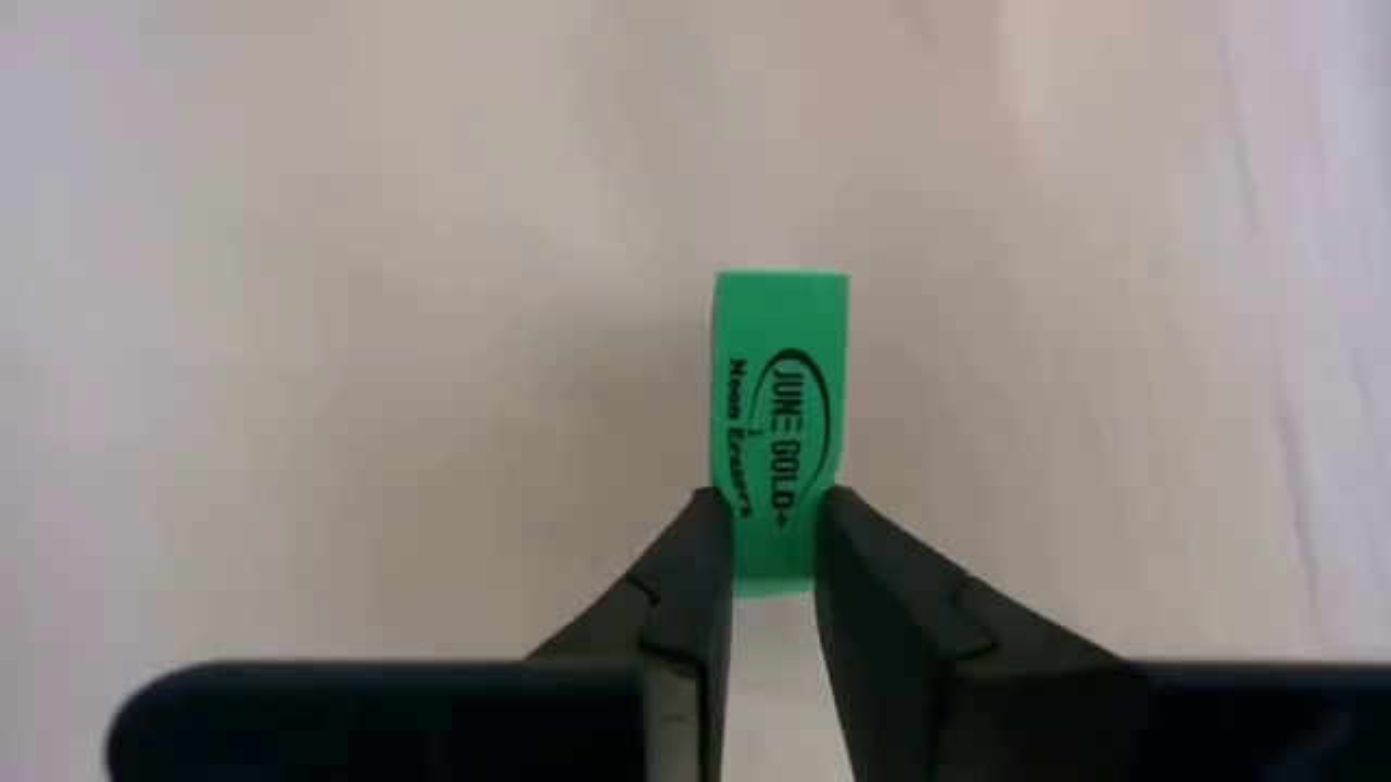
Tell me the actual length of the green eraser located at (781, 392). Round it.
5 centimetres
Quick check: width of the green eraser located at (781, 392)? Round it.
2 centimetres
Work out how far the green eraser located at (781, 392) is from the camera's viewpoint. Round it.
10 centimetres
